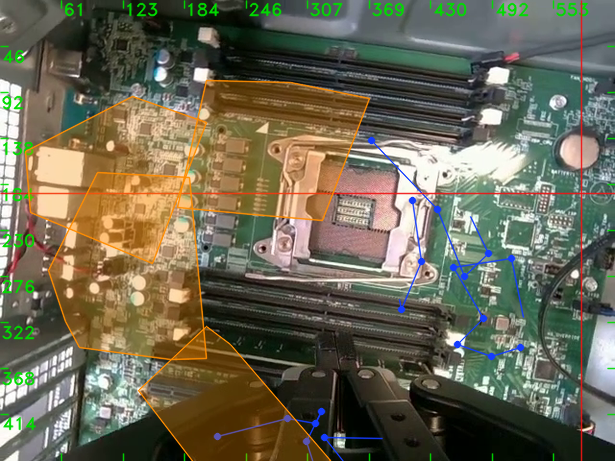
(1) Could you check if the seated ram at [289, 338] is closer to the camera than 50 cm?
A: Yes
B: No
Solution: A
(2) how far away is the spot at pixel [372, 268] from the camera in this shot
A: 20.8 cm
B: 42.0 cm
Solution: A
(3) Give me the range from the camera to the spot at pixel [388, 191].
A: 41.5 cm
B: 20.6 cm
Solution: B
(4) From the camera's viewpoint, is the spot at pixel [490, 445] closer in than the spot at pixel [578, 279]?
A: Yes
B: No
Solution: A
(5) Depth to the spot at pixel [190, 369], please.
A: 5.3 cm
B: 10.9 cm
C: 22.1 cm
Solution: C
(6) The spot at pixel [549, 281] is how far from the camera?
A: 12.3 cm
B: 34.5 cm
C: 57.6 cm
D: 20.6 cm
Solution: D
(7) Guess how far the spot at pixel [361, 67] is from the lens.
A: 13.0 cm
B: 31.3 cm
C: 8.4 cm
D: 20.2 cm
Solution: D
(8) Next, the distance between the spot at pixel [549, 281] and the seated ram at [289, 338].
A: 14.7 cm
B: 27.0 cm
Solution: A
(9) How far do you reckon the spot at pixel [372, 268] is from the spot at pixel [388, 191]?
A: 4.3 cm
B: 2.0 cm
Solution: A
